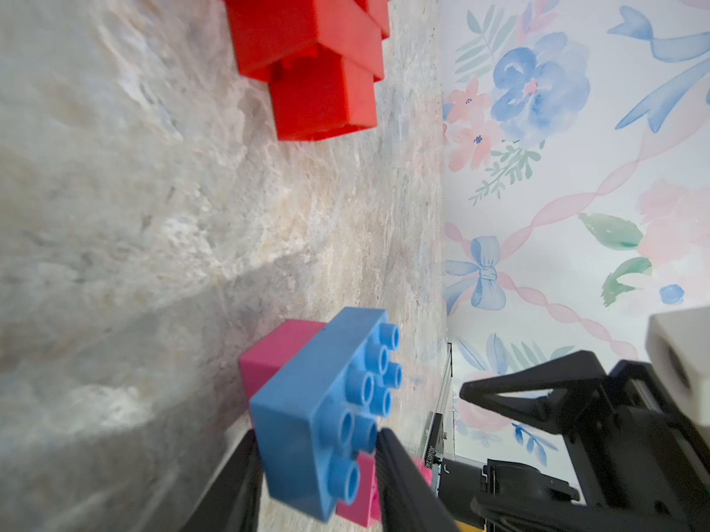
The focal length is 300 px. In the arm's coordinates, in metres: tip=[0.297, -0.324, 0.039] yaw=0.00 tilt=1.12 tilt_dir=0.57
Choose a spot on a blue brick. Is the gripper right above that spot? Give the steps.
Blue brick: at (317, 405)
Spot straight below the gripper: (321, 439)
Gap right in the image ≈ -0.021 m
Gap up in the image ≈ 0.018 m
Image right, in the arm's axes = (cos(yaw), sin(yaw)) = (cos(0.00), sin(0.00)) = (1.000, 0.000)
Image up, in the arm's axes = (-sin(yaw), cos(yaw)) = (0.000, 1.000)
Move = gap right × image right + gap up × image up = -0.021 × (1.000, 0.000) + 0.018 × (0.000, 1.000) = (-0.021, 0.018) m
Goal = tip + move = (0.297, -0.324) + (-0.021, 0.018) = (0.276, -0.306) m
Distance to move = √((-0.021)² + 0.018²) = 0.028 m
Lined up (within 0.02 m)? 0.028 ≥ 0.02, so no
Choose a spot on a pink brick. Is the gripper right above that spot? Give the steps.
Pink brick: at (277, 352)
Spot straight below the gripper: (321, 439)
Gap right in the image ≈ -0.006 m
Gap up in the image ≈ 0.025 m
Image right, in the arm's axes = (cos(yaw), sin(yaw)) = (cos(0.00), sin(0.00)) = (1.000, 0.000)
Image up, in the arm's axes = (-sin(yaw), cos(yaw)) = (0.000, 1.000)
Move = gap right × image right + gap up × image up = -0.006 × (1.000, 0.000) + 0.025 × (0.000, 1.000) = (-0.006, 0.025) m
Goal = tip + move = (0.297, -0.324) + (-0.006, 0.025) = (0.291, -0.299) m
Distance to move = √((-0.006)² + 0.025²) = 0.026 m
Lined up (within 0.02 m)? 0.026 ≥ 0.02, so no
